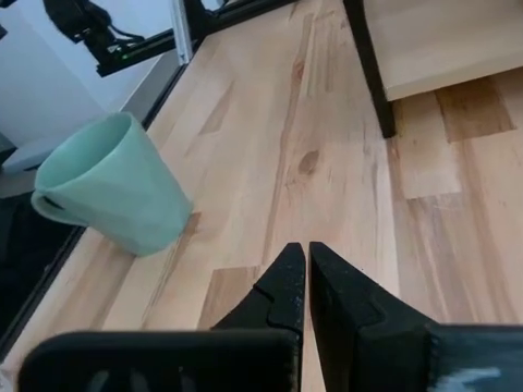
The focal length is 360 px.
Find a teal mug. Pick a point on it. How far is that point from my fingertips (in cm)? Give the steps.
Where the fingertips would meet: pixel (306, 257), depth ~ 10.9 cm
Teal mug: pixel (107, 185), depth ~ 24.9 cm
Ahead = object depth - fingertip depth = 24.9 - 10.9 = 14.0 cm
Right of the fingertips ~ -12.7 cm
Down from the fingertips ~ -2.7 cm
Distance = sqrt(ahead**2 + right**2 + down**2) = sqrt(14.0**2 + (-12.7)**2 + (-2.7)**2) = 19.1 cm
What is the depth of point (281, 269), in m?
0.084
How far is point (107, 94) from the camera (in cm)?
280.1
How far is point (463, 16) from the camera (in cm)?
28.6
